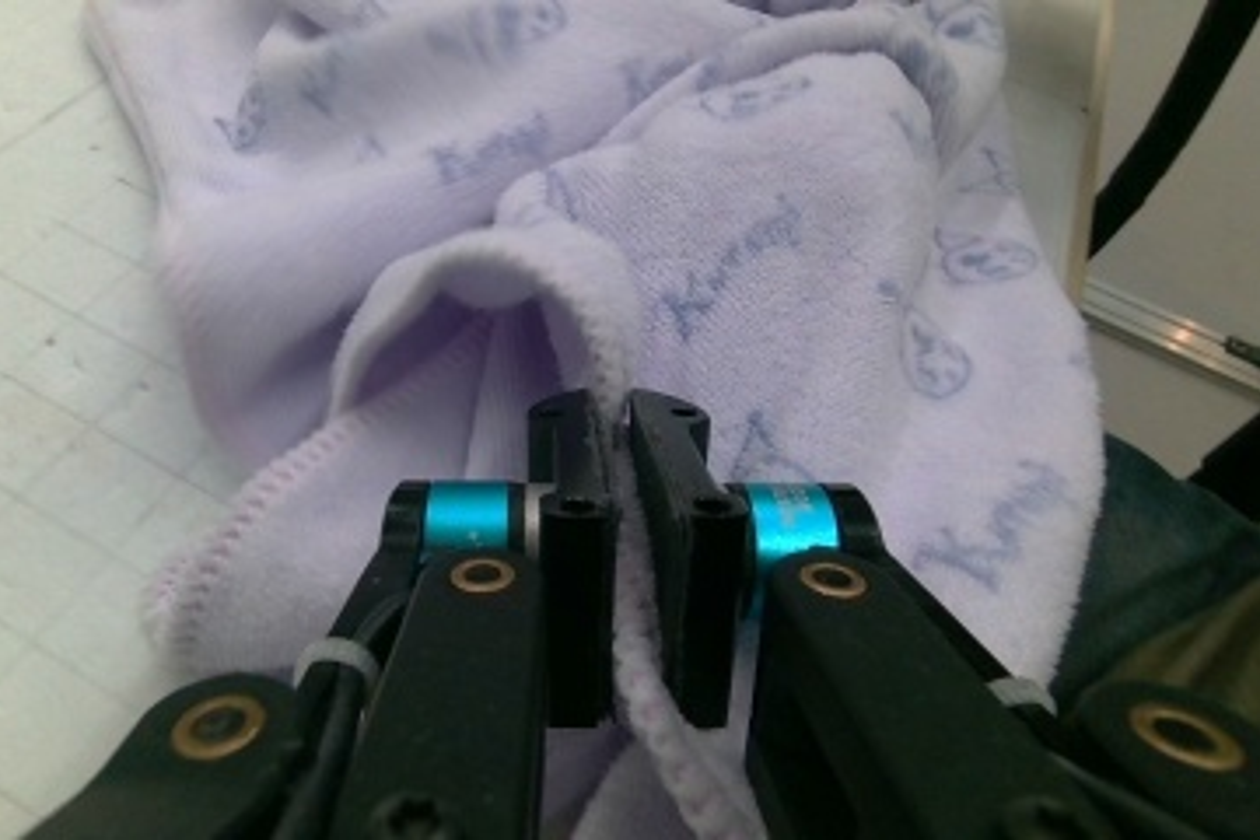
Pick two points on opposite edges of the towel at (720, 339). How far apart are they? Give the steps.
Real span ~ 18.8 cm
Endpoints: (180, 339), (1083, 339)
Span in pixels = 1083 - 180 = 903 px
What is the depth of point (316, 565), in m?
0.112
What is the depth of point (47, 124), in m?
0.203
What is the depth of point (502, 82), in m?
0.191
